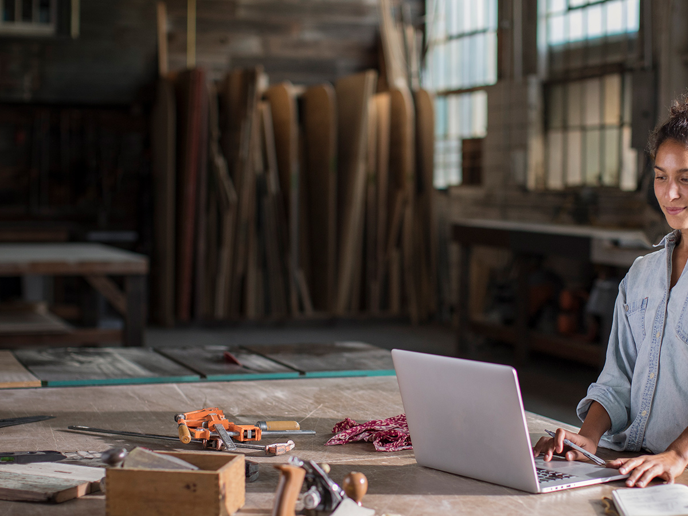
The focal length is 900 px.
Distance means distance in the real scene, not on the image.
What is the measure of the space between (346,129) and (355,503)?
275 inches

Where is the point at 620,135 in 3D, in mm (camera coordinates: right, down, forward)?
(2031, -900, 6611)

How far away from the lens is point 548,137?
7.53 metres

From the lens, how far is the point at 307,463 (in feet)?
5.02

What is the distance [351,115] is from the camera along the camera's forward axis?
8258mm

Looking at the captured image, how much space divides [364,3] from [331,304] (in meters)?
3.15

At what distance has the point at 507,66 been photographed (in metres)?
7.80

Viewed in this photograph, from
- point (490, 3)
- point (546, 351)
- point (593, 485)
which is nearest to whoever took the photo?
point (593, 485)

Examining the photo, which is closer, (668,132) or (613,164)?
(668,132)

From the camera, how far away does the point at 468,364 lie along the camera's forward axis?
5.21 ft

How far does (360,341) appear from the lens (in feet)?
25.6

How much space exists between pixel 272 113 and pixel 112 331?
3536mm

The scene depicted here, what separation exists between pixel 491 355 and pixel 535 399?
1577 mm

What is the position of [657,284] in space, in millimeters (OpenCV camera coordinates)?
(707, 60, 2021)

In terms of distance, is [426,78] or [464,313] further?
[426,78]

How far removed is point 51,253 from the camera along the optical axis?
5.50 metres

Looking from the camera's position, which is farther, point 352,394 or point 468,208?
point 468,208

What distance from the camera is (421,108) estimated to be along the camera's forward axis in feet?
27.5

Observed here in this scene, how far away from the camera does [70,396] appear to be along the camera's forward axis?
96.1 inches

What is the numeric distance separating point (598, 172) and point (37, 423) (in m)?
5.53

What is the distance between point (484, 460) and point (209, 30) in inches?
305

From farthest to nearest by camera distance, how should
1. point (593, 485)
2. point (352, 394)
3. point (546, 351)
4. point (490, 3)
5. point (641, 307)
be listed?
1. point (490, 3)
2. point (546, 351)
3. point (352, 394)
4. point (641, 307)
5. point (593, 485)

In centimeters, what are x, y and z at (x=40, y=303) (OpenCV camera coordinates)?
(-221, 33, 663)
